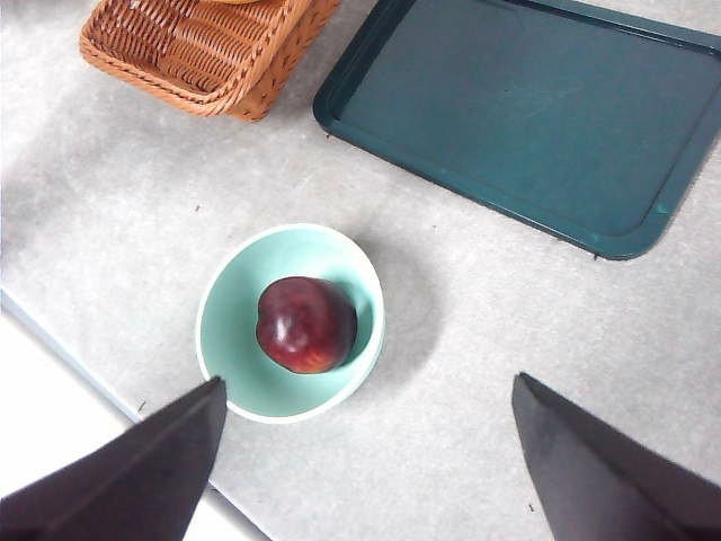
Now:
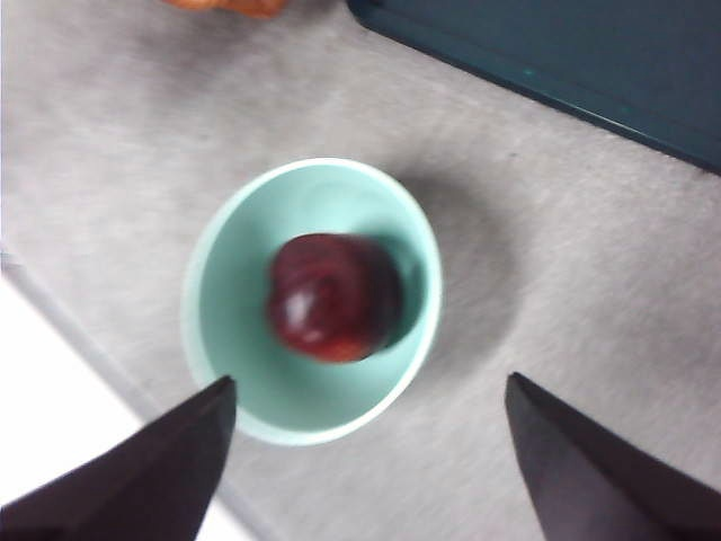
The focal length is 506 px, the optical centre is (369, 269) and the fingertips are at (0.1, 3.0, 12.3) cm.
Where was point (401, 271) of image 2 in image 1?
[356, 306]
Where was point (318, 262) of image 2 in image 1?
[296, 296]
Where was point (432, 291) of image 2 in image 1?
[379, 320]
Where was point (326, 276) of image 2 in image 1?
[301, 306]
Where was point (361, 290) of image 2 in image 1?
[327, 317]
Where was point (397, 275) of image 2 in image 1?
[353, 309]
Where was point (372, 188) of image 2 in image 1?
[335, 246]
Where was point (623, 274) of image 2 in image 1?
[509, 308]
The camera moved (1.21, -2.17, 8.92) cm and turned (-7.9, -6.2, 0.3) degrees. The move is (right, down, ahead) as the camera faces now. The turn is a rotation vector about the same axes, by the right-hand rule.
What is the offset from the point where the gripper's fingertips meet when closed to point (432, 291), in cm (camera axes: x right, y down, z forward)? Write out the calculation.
Same point in image 1: (379, 320)
Lens distortion: small
With the camera's turn undone = (379, 320) rotated by (7.9, 6.2, -0.3) degrees = (434, 250)
Parallax in y = 250 - 291 = -41 px
Pixels from centre = 250 - 269 = -19 px
Depth = (focal length · move down - pixels from centre · move ahead) / parallax = (506 · (-2.17) - (-19) · 8.92) / (-41) = (-1098.02 - (-169.48)) / (-41) = -928.54 / (-41) = 22.6 cm
Right of the camera = (x - centre x) · depth / focal length = (432 - 369) · 22.6 / 506 = 2.8 cm
Down from the camera = (y - centre y) · depth / focal length = (291 - 269) · 22.6 / 506 = 1.0 cm
Offset = (right, down, depth) - fingertips = (2.8, 1.0, 22.6) - (0.1, 3.0, 12.3) = (2.7, -2.0, 10.3) cm
Between the fingers? no
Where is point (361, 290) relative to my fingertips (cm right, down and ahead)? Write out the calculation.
Same point in image 1: (327, 317)
Lens distortion: small
With the camera's turn undone = (327, 317) rotated by (7.9, 6.2, -0.3) degrees = (382, 247)
Parallax in y = 247 - 290 = -43 px
Pixels from centre = 247 - 269 = -22 px
Depth = (focal length · move down - pixels from centre · move ahead) / parallax = (506 · (-2.17) - (-22) · 8.92) / (-43) = (-1098.02 - (-196.24)) / (-43) = -901.78 / (-43) = 21.0 cm
Right of the camera = (x - centre x) · depth / focal length = (361 - 369) · 21.0 / 506 = -0.3 cm
Down from the camera = (y - centre y) · depth / focal length = (290 - 269) · 21.0 / 506 = 0.9 cm
Offset = (right, down, depth) - fingertips = (-0.3, 0.9, 21.0) - (0.1, 3.0, 12.3) = (-0.4, -2.1, 8.7) cm
Between the fingers? no
